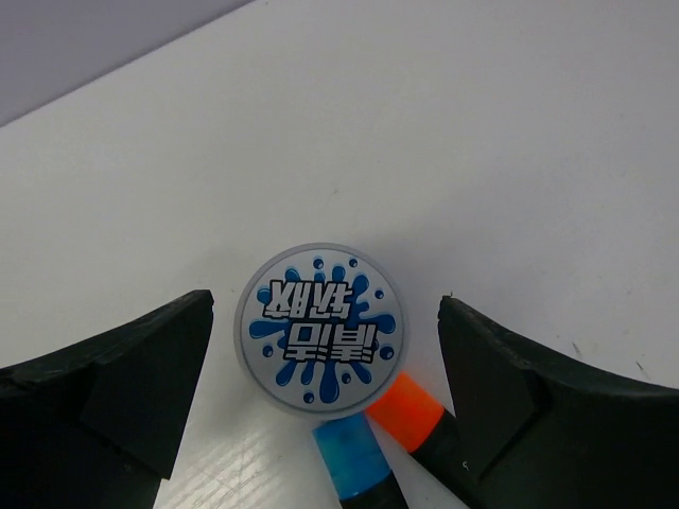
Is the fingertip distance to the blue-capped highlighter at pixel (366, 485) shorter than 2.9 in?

No.

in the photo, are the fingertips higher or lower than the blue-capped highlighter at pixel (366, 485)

Higher.

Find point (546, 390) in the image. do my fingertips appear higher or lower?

Higher.

